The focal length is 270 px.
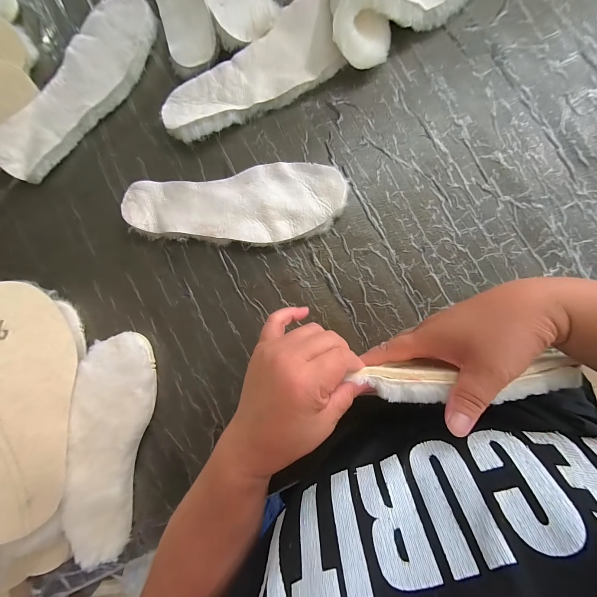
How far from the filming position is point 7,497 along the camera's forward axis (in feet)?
0.926

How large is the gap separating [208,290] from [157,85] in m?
0.285

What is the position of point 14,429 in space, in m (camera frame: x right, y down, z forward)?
(-0.299, 0.137, 0.289)

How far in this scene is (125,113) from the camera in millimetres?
371

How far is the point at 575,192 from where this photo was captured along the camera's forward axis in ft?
0.958

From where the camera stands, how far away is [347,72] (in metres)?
0.329

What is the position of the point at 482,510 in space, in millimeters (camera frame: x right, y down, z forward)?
(108, 124, 161)

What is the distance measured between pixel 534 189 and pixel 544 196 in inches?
0.49

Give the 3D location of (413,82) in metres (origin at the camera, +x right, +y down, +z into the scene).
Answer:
(0.133, -0.251, 0.319)

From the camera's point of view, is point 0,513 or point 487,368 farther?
point 0,513

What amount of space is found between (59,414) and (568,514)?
17.88 inches

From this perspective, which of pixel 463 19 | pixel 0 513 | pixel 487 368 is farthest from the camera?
pixel 463 19

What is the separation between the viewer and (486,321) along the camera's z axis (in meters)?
0.193

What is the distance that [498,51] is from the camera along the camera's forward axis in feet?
1.001

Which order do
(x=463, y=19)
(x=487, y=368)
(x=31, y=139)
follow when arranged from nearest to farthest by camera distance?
(x=487, y=368) → (x=463, y=19) → (x=31, y=139)

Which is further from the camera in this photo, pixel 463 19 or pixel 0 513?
pixel 463 19

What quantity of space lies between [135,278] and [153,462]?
240mm

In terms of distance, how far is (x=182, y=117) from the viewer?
0.337 metres

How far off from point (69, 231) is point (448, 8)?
532mm

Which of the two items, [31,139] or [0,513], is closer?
[0,513]

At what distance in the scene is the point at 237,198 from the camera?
33.5 cm

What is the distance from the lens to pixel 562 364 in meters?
0.211

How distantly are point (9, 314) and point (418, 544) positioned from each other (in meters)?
0.453
